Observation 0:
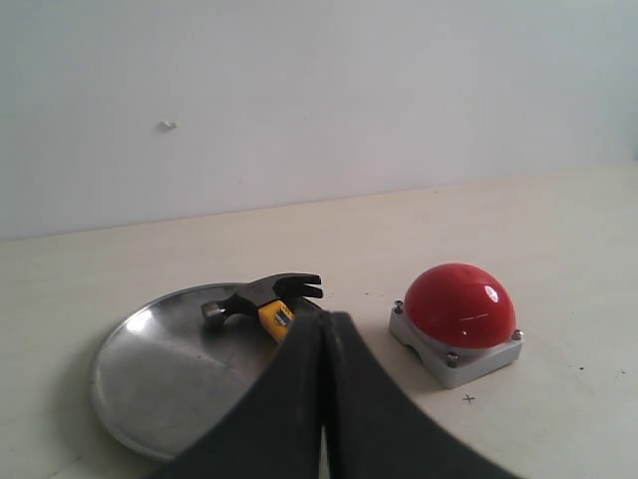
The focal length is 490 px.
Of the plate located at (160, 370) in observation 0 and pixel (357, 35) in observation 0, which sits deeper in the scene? Pixel (357, 35) in observation 0
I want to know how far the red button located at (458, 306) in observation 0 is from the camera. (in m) ~0.39 meters
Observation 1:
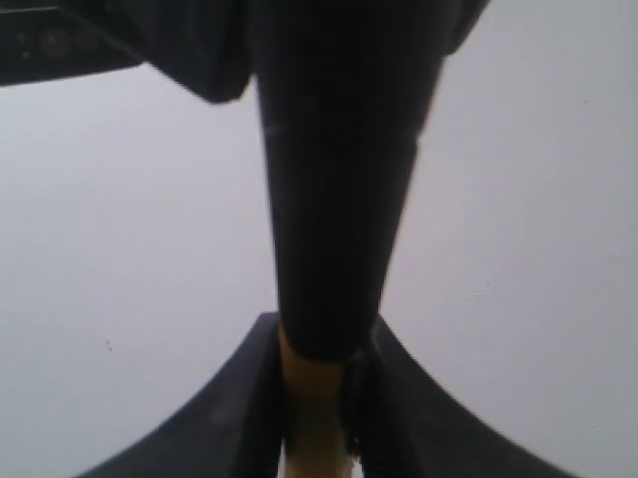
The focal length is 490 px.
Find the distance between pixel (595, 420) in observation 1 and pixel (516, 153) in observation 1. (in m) ~0.21 meters
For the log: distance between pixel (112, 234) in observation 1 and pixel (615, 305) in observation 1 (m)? ~0.43 meters
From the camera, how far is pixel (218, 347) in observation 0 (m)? ~0.42 meters
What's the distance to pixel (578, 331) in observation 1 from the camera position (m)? ~0.36 meters
